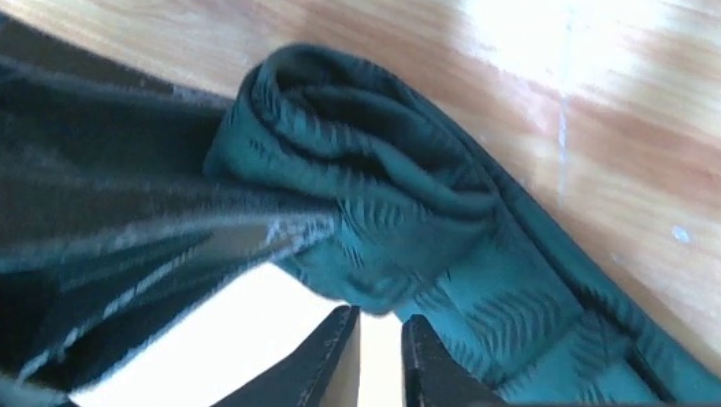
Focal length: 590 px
The camera depth at the surface at (x=126, y=168) is 5.7 inches.
The camera is separated from the surface at (x=524, y=58) by 5.4 inches.
The direct distance between the surface at (x=264, y=3) and the surface at (x=309, y=374) works out to 4.4 inches.
The range from the camera to the surface at (x=309, y=374) is 3.9 inches.
The surface at (x=264, y=3) lies at roughly 6.7 inches from the camera.
From the camera's viewpoint, the farther of the surface at (x=623, y=253) and the surface at (x=266, y=346) is the surface at (x=266, y=346).
Straight-line distance, the surface at (x=266, y=346) to the surface at (x=524, y=58): 6.0 inches.
Along the camera's viewing axis, the surface at (x=240, y=175) is 5.4 inches out.
